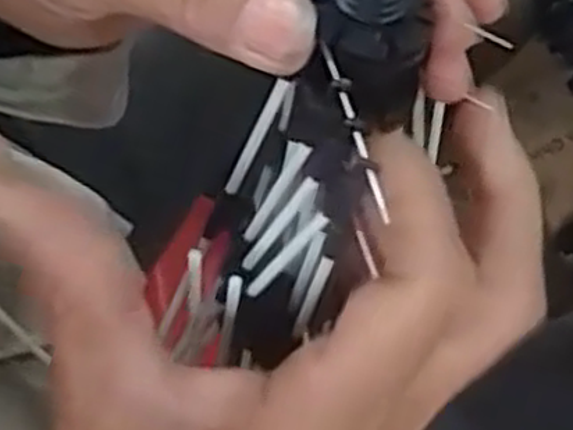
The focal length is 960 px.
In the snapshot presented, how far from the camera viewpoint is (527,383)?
44.5 cm

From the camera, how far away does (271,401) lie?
18.8 centimetres

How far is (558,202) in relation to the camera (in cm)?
95.0

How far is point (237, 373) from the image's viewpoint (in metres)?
0.197

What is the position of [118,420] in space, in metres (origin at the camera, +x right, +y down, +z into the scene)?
(-0.032, 0.040, 0.196)

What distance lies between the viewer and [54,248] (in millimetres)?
178

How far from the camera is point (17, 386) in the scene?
0.369 metres

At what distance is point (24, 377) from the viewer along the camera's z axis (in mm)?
372

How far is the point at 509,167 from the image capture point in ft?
0.660

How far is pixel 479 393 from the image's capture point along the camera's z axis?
44.4 cm
